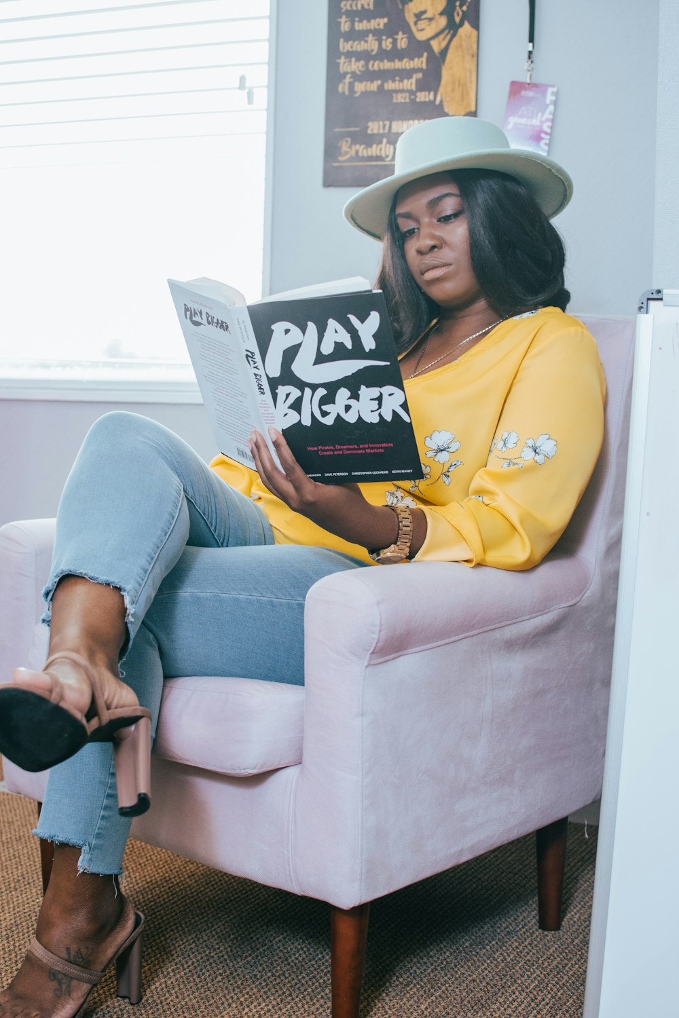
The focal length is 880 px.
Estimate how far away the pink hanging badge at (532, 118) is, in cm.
173.7
